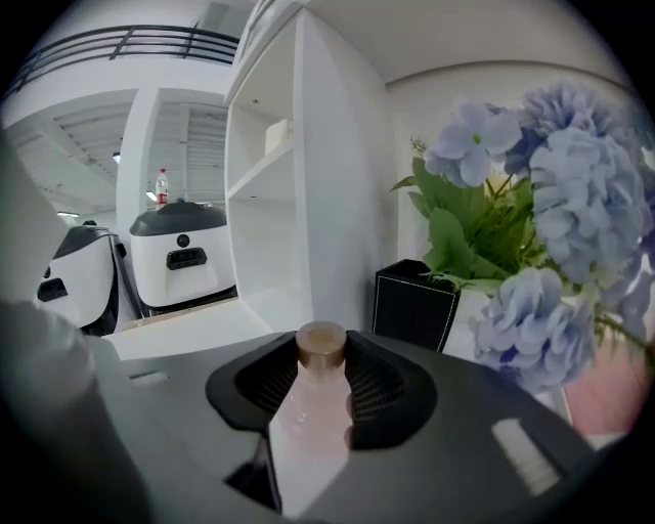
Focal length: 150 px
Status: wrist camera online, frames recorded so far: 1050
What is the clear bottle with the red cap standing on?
It is standing on top of a white machine with a dark lid.

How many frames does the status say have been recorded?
1050 frames

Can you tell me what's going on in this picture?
A gripper holds a pale pink bottle in front of a white shelf unit, with blue flowers on the right and white machines with dark tops in the background.

Along the viewing direction, how far away is the spot at pixel column 415, row 322?
13.8cm

Give me the range from the camera to the spot at pixel column 350, row 232.
15.9cm

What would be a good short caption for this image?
Gripper with bottle beside blue flowers

The spot at pixel column 350, row 232 to the spot at pixel column 378, row 140, how far?
16.1cm

